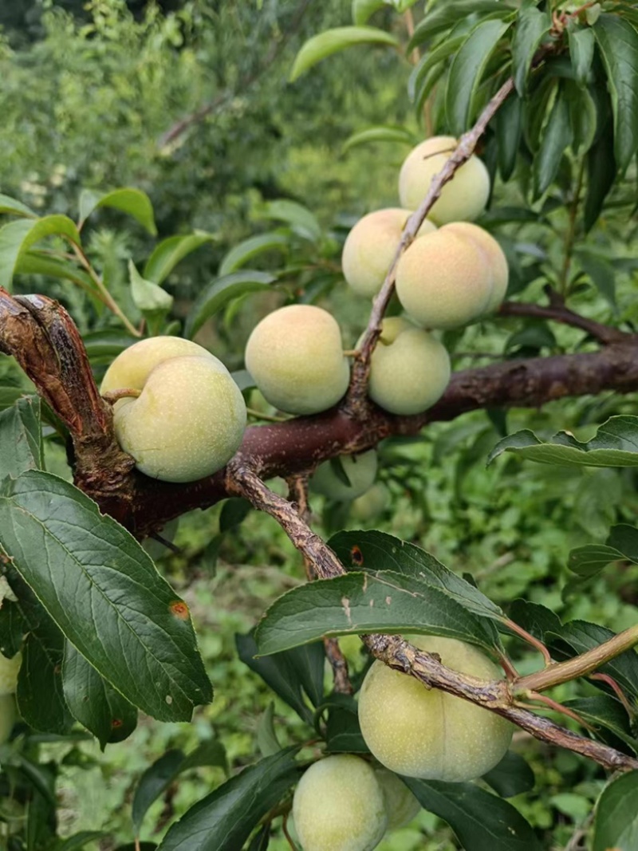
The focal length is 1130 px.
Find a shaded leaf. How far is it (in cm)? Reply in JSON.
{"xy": [336, 45], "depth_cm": 59.2}
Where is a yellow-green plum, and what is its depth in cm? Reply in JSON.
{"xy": [432, 719], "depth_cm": 34.8}
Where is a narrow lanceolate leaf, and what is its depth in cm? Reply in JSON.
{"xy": [368, 612], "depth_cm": 32.1}
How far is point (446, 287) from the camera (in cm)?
45.2
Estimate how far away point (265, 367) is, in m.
0.45
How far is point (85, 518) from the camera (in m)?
0.33
